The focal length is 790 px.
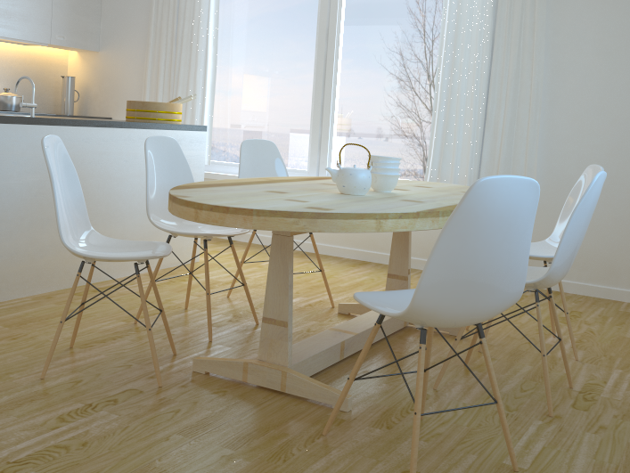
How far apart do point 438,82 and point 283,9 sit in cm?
150

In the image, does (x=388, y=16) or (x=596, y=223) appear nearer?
(x=596, y=223)

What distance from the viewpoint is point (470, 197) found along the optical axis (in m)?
2.15

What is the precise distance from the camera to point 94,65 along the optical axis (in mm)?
7133

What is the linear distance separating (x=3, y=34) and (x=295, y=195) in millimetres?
4172

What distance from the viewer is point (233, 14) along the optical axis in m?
6.49

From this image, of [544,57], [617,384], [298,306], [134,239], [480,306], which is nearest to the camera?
[480,306]

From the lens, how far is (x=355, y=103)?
6058mm

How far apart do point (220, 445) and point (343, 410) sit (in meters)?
0.55

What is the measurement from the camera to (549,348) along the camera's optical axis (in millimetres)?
3932

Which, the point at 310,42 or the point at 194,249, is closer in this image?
the point at 194,249

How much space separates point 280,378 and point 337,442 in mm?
450

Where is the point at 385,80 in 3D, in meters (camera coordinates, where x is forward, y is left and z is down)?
(5.93, -0.53, -1.18)

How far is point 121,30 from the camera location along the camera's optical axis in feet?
22.8

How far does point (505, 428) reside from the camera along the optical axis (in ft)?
8.12

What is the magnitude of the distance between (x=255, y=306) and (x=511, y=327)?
1365 millimetres

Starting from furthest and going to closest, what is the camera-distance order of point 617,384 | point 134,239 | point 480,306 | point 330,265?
1. point 330,265
2. point 134,239
3. point 617,384
4. point 480,306

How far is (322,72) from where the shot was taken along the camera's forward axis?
241 inches

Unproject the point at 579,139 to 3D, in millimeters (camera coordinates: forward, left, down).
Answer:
(5253, -1736, -642)

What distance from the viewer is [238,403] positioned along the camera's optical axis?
9.37 feet

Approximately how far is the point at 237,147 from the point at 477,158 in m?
2.11

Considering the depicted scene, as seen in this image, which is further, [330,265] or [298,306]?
[330,265]

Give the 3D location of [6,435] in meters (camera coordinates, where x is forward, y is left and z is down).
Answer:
(2.42, 0.94, 0.61)
